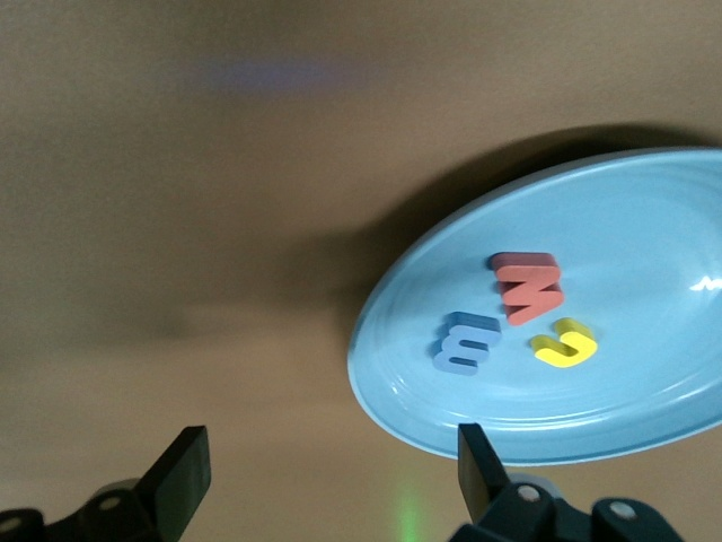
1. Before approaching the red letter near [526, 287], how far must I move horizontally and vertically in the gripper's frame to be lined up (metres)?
To line the gripper up with the red letter near [526, 287] in its own frame, it should move 0.076 metres right and 0.052 metres up.
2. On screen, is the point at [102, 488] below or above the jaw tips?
The point at [102, 488] appears below the jaw tips in the 2D image.
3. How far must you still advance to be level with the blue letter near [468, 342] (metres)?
To be level with the blue letter near [468, 342], the gripper must still advance 0.041 metres.
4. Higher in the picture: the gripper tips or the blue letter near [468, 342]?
The blue letter near [468, 342] is higher in the picture.
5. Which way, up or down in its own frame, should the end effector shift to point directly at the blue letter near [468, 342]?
To aim directly at the blue letter near [468, 342], the end effector must shift, in its own frame, up.
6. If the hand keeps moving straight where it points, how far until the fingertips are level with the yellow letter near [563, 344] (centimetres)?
The fingertips would draw even with the yellow letter near [563, 344] after a forward move of 4.3 centimetres.
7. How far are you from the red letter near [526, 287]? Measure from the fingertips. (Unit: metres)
Distance from the claw tips to the red letter near [526, 287] is estimated at 0.094 metres.
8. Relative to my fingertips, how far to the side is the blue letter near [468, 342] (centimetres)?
Seen from the wrist camera, the blue letter near [468, 342] is offset from the fingertips by 6.0 centimetres right.
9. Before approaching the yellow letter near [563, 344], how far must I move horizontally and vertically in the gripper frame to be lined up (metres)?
To center the yellow letter near [563, 344] on the tool axis, the gripper moves 0.105 metres right and 0.021 metres up.
